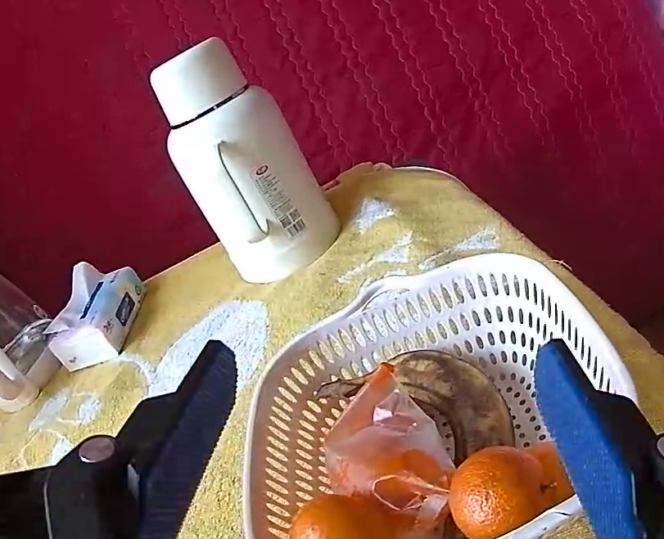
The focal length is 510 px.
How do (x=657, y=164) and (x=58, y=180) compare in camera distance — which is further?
(x=58, y=180)

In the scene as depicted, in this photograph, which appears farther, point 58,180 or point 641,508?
point 58,180

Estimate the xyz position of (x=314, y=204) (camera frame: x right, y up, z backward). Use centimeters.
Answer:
(-1.8, 6.7, -51.8)

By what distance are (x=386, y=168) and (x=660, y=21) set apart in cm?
97.2

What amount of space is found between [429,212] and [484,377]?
0.874ft

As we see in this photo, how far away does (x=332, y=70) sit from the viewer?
37.71 inches

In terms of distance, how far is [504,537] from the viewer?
0.465 feet

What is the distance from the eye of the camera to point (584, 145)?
37.58 inches

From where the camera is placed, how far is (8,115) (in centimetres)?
99.6

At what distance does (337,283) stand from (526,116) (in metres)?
0.714

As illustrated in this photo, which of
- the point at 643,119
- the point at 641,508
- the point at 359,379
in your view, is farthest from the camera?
the point at 643,119

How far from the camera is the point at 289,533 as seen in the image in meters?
0.188

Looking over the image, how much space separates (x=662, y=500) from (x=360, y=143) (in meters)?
0.979

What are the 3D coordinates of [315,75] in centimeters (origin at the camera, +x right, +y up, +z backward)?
(-3.8, 38.8, -96.2)

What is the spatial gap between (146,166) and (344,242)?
0.695 m

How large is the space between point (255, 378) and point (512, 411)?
21.1cm

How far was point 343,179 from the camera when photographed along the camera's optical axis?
2.024ft

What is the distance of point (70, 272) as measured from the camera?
1.131 metres

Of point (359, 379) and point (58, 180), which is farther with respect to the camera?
point (58, 180)

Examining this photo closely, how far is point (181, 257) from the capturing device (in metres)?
1.100

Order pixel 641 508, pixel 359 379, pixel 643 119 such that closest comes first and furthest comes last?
pixel 641 508 < pixel 359 379 < pixel 643 119

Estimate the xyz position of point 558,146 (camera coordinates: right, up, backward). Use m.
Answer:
(0.476, 0.254, -0.960)

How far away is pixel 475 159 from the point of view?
984 mm
